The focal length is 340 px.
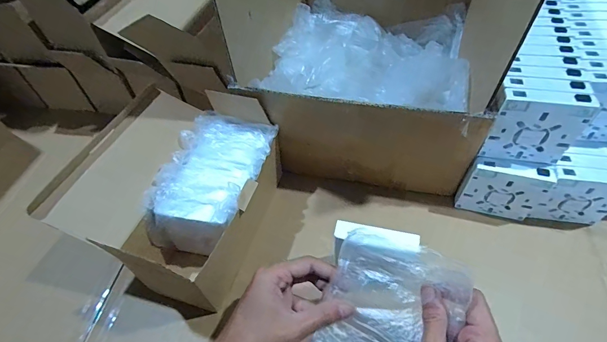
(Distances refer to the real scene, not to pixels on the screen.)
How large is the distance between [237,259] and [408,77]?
0.348 metres

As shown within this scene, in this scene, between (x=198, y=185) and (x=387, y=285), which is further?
(x=198, y=185)

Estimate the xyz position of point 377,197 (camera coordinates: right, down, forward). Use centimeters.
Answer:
(10.7, 3.9, 48.5)

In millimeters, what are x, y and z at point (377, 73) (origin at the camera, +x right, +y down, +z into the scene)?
(111, -147, 507)

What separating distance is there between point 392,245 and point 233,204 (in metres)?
0.167

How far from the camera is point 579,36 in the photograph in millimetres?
406

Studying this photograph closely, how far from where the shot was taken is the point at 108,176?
39.4cm

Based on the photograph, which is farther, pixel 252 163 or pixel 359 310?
pixel 252 163

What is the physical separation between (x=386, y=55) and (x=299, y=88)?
0.175 metres

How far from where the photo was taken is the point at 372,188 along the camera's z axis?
1.583 feet

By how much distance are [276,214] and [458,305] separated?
0.853ft

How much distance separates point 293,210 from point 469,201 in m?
0.239

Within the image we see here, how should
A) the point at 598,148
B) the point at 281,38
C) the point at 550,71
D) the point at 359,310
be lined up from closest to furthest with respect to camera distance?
the point at 359,310 → the point at 550,71 → the point at 598,148 → the point at 281,38

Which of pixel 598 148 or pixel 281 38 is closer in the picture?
pixel 598 148

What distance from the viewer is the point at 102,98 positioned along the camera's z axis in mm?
613

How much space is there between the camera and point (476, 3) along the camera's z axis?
531mm

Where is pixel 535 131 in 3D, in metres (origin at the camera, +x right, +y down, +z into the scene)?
(0.253, -0.044, 0.369)

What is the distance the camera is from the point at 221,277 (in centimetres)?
40.3

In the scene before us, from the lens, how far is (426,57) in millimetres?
479

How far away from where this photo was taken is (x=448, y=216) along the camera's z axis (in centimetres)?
45.3

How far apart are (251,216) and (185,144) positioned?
0.128 m

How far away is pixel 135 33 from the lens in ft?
1.410

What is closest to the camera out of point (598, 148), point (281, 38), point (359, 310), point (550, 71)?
point (359, 310)
